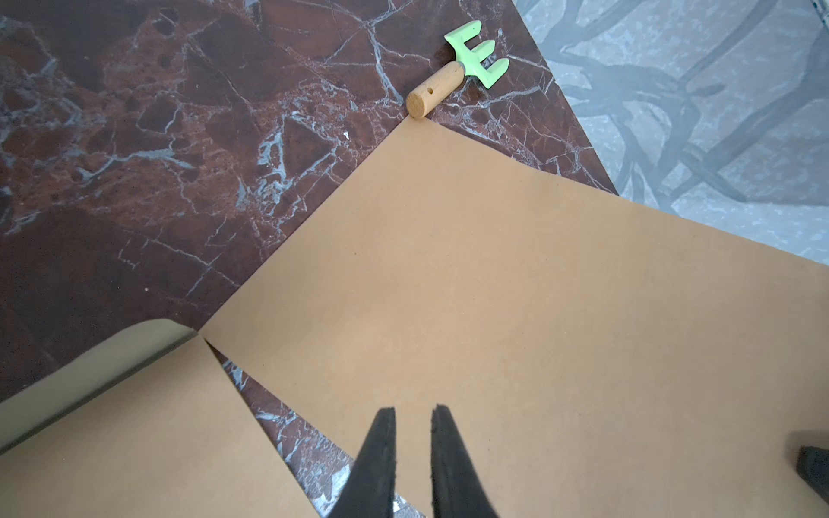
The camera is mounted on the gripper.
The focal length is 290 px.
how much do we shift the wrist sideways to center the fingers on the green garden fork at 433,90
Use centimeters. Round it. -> right: 2 centimeters
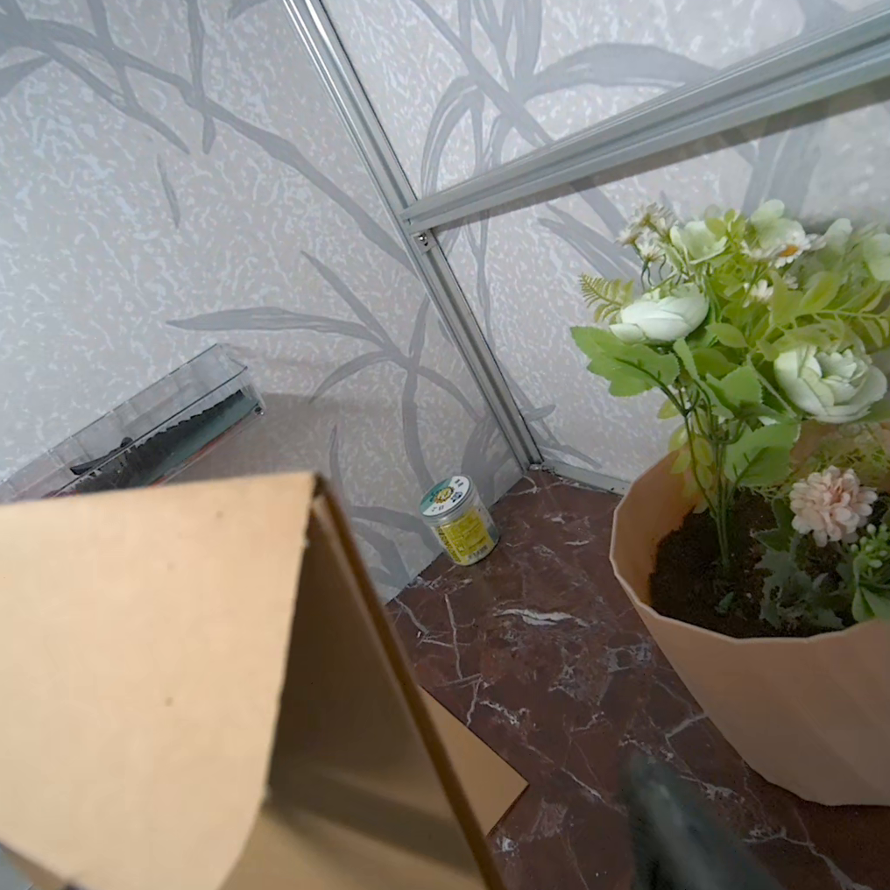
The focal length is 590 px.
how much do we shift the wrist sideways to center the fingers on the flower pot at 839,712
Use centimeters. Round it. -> right: 23 centimeters
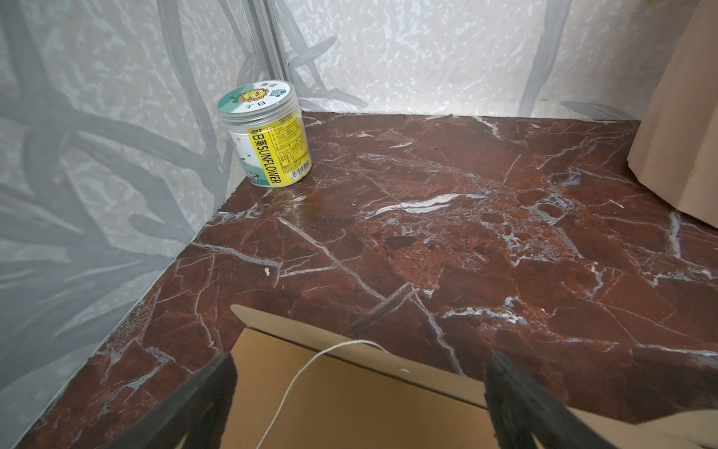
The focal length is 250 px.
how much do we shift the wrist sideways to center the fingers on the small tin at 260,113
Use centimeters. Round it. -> left: 9 centimeters
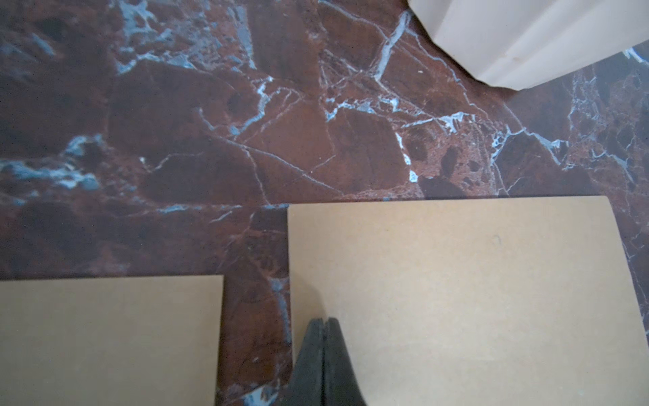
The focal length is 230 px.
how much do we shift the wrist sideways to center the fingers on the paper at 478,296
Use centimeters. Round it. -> right: 8 centimeters
